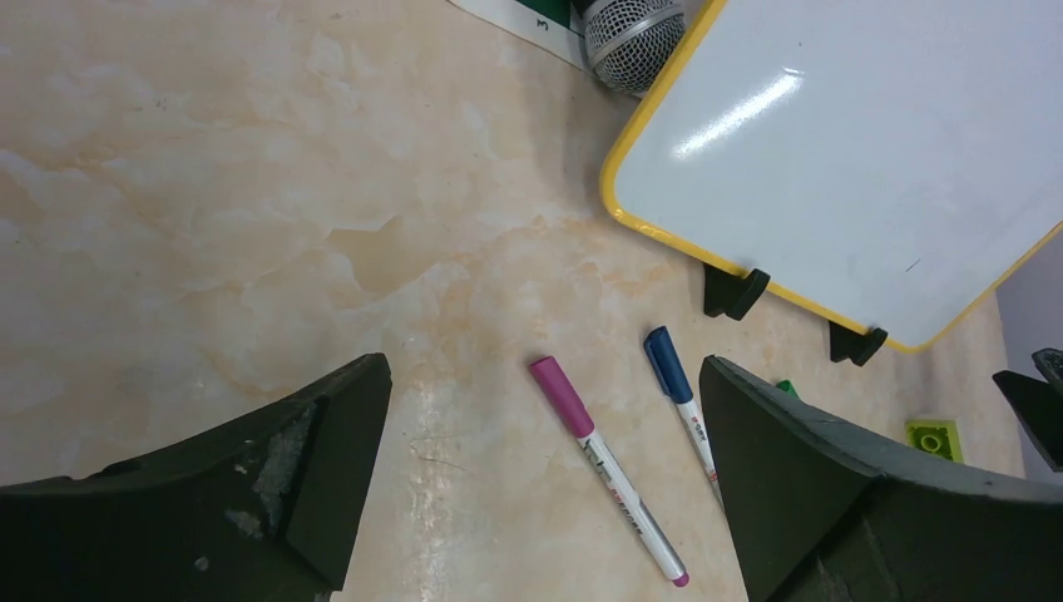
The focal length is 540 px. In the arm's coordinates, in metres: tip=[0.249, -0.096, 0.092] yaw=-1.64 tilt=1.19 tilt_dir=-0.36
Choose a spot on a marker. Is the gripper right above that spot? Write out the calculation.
Marker: at (552, 379)
Going straight down, the gripper lands at: (423, 386)
Offset right in the picture ≈ 0.057 m
Offset up in the picture ≈ 0.005 m
Picture right, in the arm's axes = (cos(yaw), sin(yaw)) = (cos(-1.64), sin(-1.64)) = (-0.069, -0.998)
Picture up, in the arm's axes = (-sin(yaw), cos(yaw)) = (0.998, -0.069)
Move = offset right * picture right + offset up * picture up = 0.057 * (-0.069, -0.998) + 0.005 * (0.998, -0.069) = (0.001, -0.057) m
Goal = tip + move = (0.249, -0.096) + (0.001, -0.057) = (0.250, -0.153) m
Length of the move = sqrt(0.001^2 + (-0.057)^2) = 0.057 m
Lined up (within 0.02 m)? 0.057 >= 0.02, so no
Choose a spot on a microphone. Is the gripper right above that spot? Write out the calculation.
Microphone: at (632, 28)
Going straight down, the gripper lands at: (423, 386)
Offset right in the picture ≈ 0.078 m
Offset up in the picture ≈ 0.171 m
Picture right, in the arm's axes = (cos(yaw), sin(yaw)) = (cos(-1.64), sin(-1.64)) = (-0.069, -0.998)
Picture up, in the arm's axes = (-sin(yaw), cos(yaw)) = (0.998, -0.069)
Move = offset right * picture right + offset up * picture up = 0.078 * (-0.069, -0.998) + 0.171 * (0.998, -0.069) = (0.165, -0.090) m
Goal = tip + move = (0.249, -0.096) + (0.165, -0.090) = (0.414, -0.186) m
Length of the move = sqrt(0.165^2 + (-0.090)^2) = 0.188 m
Lined up (within 0.02 m)? 0.188 >= 0.02, so no
